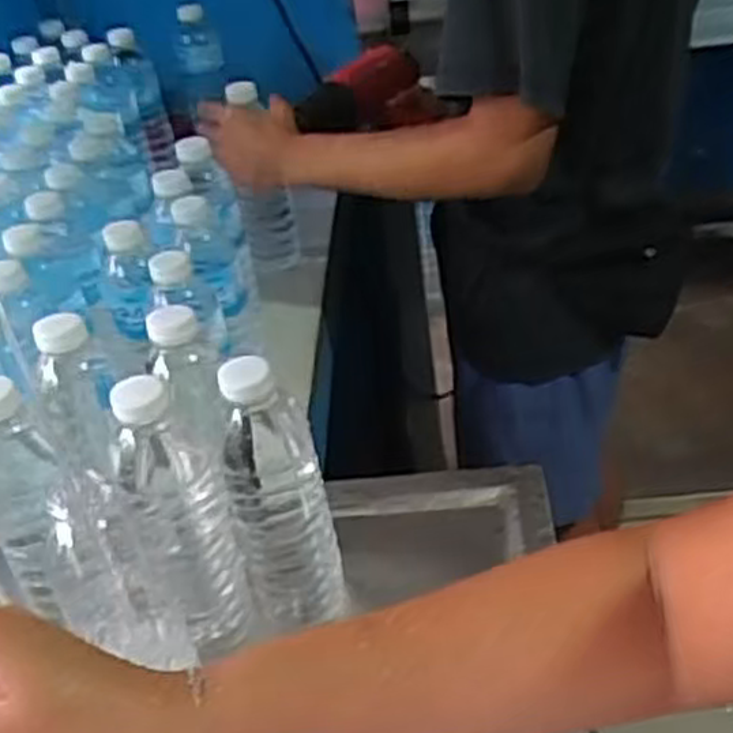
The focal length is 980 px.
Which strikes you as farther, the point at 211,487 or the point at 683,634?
the point at 211,487

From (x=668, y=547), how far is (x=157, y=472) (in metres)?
0.338

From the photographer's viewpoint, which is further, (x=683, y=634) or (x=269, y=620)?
(x=269, y=620)

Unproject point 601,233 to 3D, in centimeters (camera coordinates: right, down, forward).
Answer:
(24.6, -13.6, 102.7)

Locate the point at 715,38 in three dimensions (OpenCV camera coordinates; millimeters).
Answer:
(485, -449, 1382)

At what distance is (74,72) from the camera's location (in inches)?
46.51

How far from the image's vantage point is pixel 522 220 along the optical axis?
98.6 centimetres

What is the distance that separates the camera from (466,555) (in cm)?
70.6

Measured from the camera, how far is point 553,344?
1075 mm

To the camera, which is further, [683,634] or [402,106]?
[402,106]

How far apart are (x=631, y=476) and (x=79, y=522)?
5.219 ft

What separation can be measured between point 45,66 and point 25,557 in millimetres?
783

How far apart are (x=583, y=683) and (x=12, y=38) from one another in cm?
116.8

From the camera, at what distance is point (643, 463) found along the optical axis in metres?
2.037

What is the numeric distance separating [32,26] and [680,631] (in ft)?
4.078

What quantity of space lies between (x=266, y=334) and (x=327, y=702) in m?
0.697

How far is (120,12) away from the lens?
1428 millimetres

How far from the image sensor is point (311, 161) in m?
0.959

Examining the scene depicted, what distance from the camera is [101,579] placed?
24.66 inches

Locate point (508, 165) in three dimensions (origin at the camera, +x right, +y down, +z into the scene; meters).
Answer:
(0.127, -0.176, 0.886)

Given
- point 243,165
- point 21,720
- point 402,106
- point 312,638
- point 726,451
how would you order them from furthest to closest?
point 726,451, point 402,106, point 243,165, point 312,638, point 21,720

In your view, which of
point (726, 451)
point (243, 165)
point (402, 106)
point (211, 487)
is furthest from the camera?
point (726, 451)

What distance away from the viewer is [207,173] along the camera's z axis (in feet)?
3.211
